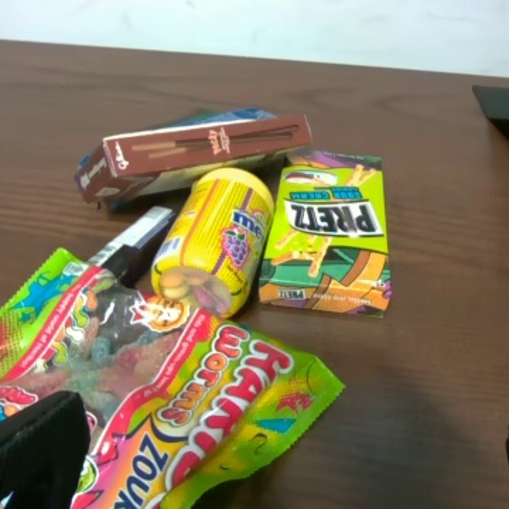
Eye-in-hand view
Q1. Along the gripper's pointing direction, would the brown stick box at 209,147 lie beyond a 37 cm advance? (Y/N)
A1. N

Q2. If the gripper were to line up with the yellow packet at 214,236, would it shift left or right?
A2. Left

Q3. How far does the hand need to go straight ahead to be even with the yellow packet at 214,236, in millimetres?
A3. 160 mm

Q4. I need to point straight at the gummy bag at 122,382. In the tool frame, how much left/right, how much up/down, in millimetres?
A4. Left: 83 mm; down: 81 mm

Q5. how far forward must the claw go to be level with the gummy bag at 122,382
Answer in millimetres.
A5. 101 mm

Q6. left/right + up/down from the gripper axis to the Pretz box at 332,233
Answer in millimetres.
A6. Right: 25 mm; down: 47 mm

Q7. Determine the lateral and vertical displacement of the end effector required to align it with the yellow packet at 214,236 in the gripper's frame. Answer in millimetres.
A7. Left: 44 mm; down: 30 mm

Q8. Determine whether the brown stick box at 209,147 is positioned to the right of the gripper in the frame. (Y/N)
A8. N

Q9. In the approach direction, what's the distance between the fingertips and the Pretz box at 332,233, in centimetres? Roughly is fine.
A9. 20 cm

